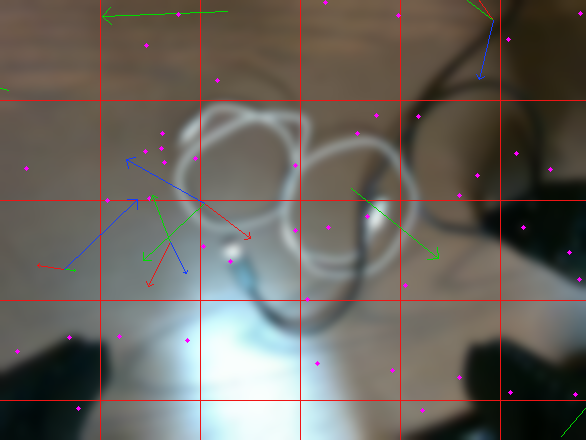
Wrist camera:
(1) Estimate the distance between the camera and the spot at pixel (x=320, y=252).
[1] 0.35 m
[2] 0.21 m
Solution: 1
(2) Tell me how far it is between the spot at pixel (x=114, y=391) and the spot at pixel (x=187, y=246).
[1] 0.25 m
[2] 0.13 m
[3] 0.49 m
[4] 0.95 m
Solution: 2
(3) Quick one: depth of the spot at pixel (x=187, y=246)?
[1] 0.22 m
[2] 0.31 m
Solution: 2
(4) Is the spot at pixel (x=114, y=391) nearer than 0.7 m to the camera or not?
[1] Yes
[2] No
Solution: 1
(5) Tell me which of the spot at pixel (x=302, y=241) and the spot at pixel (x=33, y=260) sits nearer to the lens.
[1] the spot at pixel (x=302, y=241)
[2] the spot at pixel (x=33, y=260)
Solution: 2
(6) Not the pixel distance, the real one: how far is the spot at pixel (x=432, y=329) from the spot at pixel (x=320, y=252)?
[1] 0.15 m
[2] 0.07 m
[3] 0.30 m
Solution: 1
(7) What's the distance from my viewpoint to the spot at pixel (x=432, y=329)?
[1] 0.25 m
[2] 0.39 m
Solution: 2
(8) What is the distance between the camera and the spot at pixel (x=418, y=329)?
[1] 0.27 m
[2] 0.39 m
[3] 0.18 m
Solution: 2
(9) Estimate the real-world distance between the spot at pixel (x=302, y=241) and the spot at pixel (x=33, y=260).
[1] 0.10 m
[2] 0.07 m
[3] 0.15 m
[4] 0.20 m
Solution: 4
